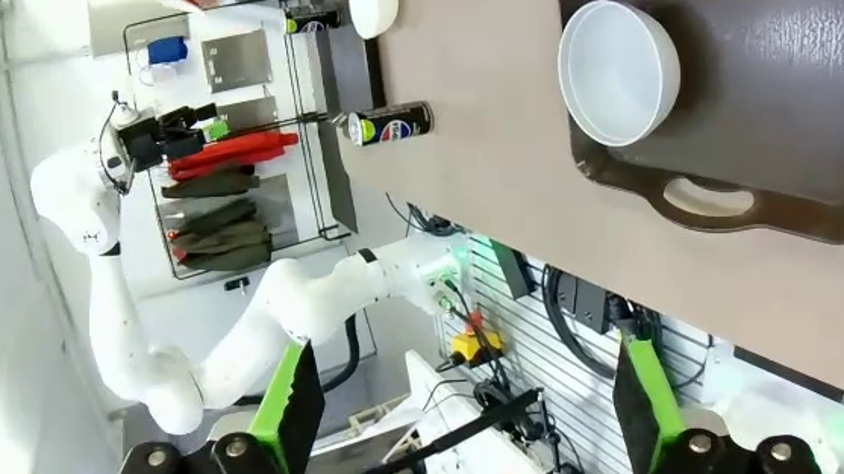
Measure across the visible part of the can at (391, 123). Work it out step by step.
True size: about 12.5 cm
Edges: (347, 131), (431, 117)
Apparent size = sqrt((431 - 347)^2 + (131 - 117)^2) = 85 px
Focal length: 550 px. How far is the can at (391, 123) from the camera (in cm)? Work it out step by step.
Depth = focal length * true size / apparent size = 550 * 12.5 / 85 = 80.9 cm
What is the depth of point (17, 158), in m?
3.221
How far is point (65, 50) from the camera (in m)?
3.297
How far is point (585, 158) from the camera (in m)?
0.501
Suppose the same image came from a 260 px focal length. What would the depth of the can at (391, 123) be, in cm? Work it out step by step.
Depth = focal length * true size / apparent size = 260 * 12.5 / 85 = 38.2 cm
